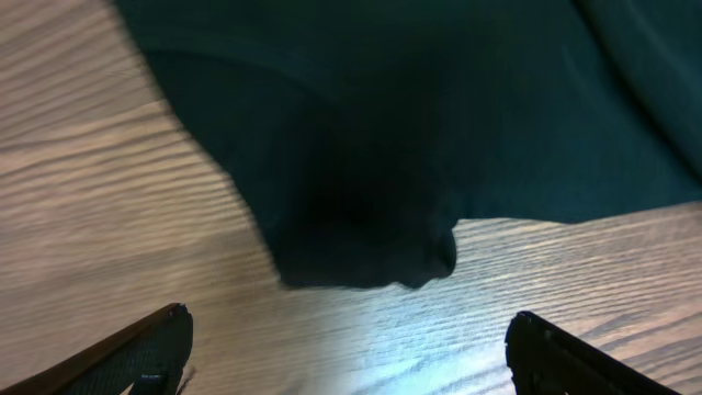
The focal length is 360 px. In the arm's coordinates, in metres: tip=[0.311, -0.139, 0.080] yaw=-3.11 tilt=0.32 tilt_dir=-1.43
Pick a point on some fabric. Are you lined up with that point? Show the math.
Fabric: pixel (396, 116)
Going straight down, the gripper lands at: (356, 242)
Error right in the image ≈ 0.019 m
Error up in the image ≈ 0.062 m
Image right, in the arm's axes = (cos(yaw), sin(yaw)) = (cos(-3.11), sin(-3.11)) = (-1.000, -0.032)
Image up, in the arm's axes = (-sin(yaw), cos(yaw)) = (0.032, -1.000)
Move = error right * image right + error up * image up = 0.019 * (-1.000, -0.032) + 0.062 * (0.032, -1.000) = (-0.017, -0.063) m
Goal = tip + move = (0.311, -0.139) + (-0.017, -0.063) = (0.294, -0.202) m
Length of the move = sqrt((-0.017)^2 + (-0.063)^2) = 0.065 m
Lined up (within 0.02 m)? 0.065 >= 0.02, so no
